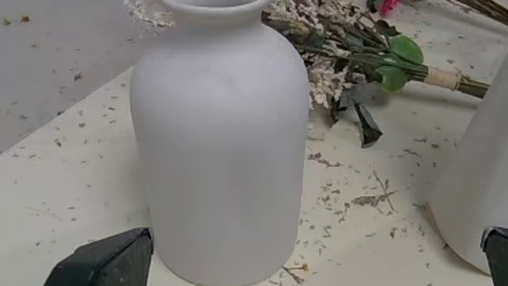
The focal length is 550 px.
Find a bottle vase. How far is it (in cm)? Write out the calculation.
Position in the image: (219, 121)
Endpoints: (133, 124), (307, 124)
Size in the image = 307 - 133 = 174 px
Real size ≈ 7.1 cm
Distance = focal length × real size / size in the image = 550 × 7.1 / 174 = 22.4 cm
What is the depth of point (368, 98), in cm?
38.7
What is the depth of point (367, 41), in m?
0.36
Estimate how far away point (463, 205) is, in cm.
26.6
